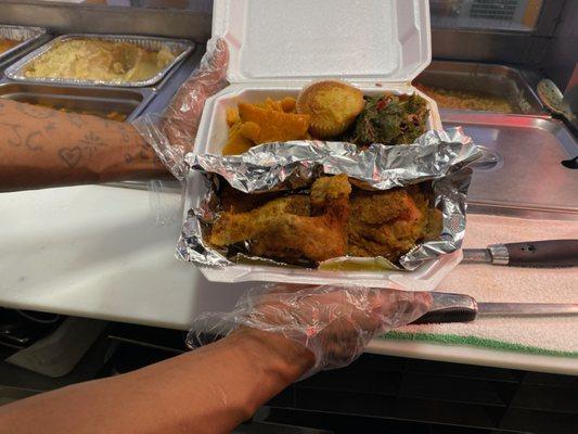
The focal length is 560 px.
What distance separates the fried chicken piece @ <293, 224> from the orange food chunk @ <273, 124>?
0.118 meters
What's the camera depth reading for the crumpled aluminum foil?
0.441 meters
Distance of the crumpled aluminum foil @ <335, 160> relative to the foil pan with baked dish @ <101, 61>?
0.531 meters
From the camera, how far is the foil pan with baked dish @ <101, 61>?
0.825 meters
